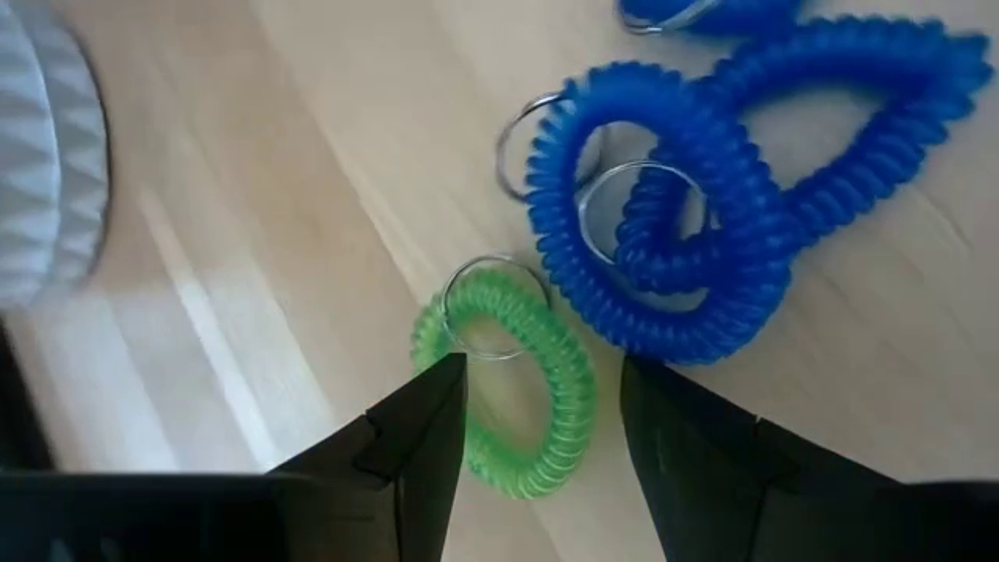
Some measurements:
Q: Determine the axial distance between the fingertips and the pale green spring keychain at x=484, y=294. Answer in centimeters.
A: 0.9 centimeters.
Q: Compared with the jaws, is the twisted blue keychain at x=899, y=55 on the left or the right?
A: Right.
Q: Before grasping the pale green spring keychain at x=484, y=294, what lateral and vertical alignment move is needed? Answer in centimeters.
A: 1.4 centimeters left, then 1.5 centimeters up.
